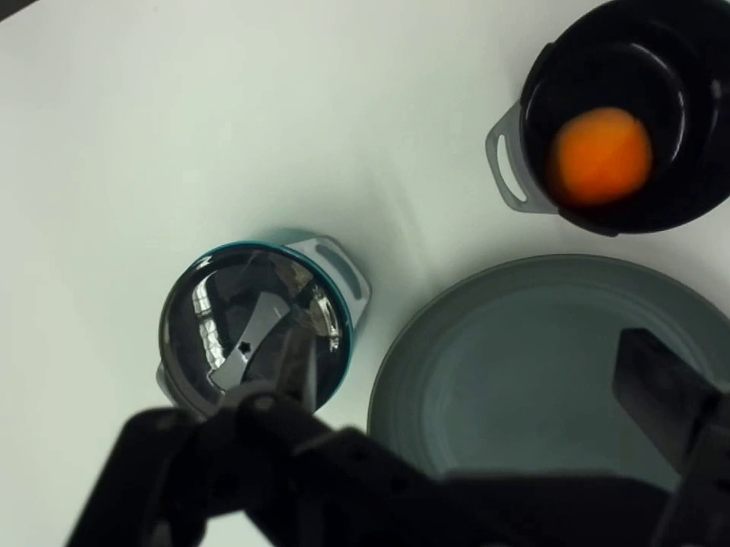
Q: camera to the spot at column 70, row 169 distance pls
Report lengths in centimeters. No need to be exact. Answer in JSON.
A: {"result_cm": 42}
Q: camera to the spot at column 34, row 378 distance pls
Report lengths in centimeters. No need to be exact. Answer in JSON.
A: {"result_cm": 46}
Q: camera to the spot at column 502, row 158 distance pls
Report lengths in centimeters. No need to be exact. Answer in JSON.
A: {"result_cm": 29}
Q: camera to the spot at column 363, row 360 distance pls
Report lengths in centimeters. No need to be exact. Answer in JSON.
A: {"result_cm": 41}
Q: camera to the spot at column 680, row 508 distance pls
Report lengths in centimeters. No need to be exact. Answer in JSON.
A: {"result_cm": 8}
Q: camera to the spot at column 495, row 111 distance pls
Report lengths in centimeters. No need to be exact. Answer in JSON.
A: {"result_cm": 36}
